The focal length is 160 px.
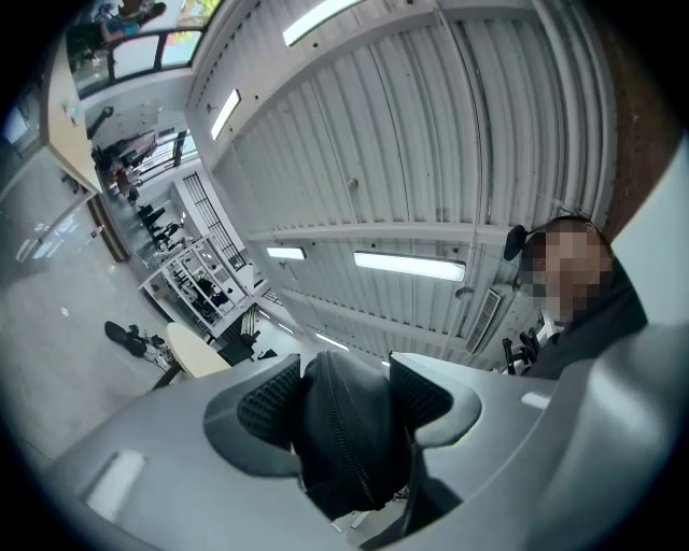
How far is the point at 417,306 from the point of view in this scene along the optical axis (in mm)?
2440

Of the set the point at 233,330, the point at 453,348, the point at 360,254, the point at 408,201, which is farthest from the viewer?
the point at 233,330

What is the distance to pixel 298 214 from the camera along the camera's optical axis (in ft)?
8.511

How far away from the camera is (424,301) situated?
228.7cm

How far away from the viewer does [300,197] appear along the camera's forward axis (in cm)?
231.7

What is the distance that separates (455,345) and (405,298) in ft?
3.933

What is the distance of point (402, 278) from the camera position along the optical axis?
224.8 cm

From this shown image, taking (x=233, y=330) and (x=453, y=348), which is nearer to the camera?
(x=453, y=348)

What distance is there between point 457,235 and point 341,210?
140.3 centimetres

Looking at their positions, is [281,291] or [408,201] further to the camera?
[281,291]

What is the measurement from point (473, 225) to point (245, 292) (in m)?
4.888

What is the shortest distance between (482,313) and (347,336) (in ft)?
12.501

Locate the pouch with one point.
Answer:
(351,441)

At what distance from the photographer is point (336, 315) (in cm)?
422.6

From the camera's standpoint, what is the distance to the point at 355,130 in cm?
132.1

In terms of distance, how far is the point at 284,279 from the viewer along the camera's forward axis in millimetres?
4653

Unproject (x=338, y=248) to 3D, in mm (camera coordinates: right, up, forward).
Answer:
(-51, 443, 2585)

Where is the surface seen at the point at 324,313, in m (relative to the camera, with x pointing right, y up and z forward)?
(-0.492, -1.098, 4.582)
